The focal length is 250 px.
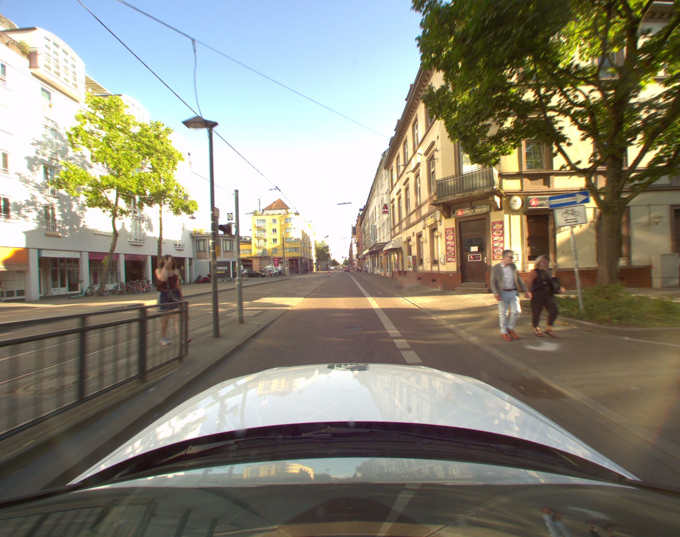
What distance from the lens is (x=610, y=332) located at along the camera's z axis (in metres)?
4.91

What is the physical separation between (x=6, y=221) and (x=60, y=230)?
2.99 metres

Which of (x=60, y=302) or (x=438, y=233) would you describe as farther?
(x=60, y=302)

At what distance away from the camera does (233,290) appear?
69.6ft

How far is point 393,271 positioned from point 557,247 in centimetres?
1610

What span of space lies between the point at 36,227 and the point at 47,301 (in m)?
4.97

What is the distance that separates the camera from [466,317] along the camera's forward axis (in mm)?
7069

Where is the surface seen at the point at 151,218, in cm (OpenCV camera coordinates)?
(-2088, -519, 2752)

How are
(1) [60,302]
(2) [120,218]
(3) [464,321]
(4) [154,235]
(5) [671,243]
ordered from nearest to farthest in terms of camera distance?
(3) [464,321], (5) [671,243], (1) [60,302], (2) [120,218], (4) [154,235]

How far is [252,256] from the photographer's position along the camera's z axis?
71.6m

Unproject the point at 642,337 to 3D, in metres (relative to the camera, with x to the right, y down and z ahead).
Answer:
(5.52, 1.28, 4.71)

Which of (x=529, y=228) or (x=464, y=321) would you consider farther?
(x=529, y=228)

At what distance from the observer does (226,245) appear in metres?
36.2

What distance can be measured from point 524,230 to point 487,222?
1455 millimetres

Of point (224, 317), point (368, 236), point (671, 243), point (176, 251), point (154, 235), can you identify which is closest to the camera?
point (224, 317)

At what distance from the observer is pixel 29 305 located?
1567cm

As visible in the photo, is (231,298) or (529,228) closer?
(529,228)

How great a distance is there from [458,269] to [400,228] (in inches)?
432

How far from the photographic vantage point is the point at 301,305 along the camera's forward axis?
399 inches

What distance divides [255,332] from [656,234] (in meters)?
16.3

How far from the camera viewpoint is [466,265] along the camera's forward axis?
12.1m

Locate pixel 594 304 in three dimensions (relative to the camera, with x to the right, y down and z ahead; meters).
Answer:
(6.08, 0.89, 6.20)

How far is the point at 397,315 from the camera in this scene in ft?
25.3
